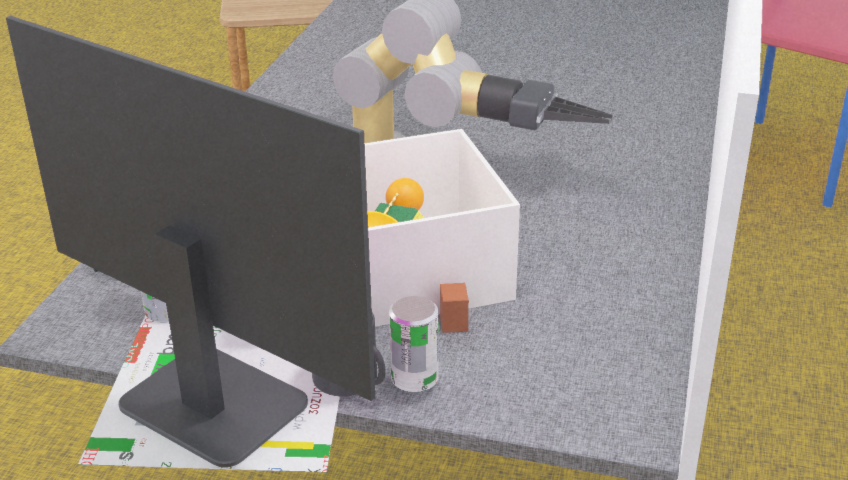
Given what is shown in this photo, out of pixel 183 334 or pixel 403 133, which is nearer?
pixel 183 334

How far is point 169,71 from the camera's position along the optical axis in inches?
48.56

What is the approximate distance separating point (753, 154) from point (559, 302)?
76.06 inches

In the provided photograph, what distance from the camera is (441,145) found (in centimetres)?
182.4

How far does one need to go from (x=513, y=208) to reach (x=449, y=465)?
84.0 centimetres

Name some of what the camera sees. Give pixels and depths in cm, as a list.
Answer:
- monitor [206,230]: 132.7 cm

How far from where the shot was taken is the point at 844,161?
11.070 feet

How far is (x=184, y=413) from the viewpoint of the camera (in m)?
1.48

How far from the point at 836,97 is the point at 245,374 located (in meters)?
2.85

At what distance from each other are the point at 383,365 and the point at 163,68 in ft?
1.61

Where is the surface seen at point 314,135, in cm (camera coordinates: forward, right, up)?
(113.9, -11.3, 10.8)

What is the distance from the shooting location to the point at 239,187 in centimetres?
125.2

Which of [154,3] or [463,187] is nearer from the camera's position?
[463,187]

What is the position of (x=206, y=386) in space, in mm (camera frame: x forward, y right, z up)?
(1436, -283, -190)

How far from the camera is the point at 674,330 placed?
1.64 metres

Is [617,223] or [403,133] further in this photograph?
[403,133]

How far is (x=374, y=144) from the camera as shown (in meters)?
1.78

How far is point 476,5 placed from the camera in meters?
2.79
